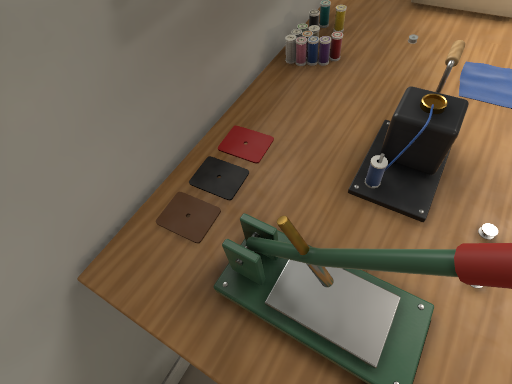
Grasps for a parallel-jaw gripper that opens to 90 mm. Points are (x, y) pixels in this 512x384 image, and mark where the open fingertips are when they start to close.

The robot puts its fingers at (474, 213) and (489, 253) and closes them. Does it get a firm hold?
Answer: Yes

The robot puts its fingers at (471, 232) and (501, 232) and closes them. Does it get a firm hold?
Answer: Yes

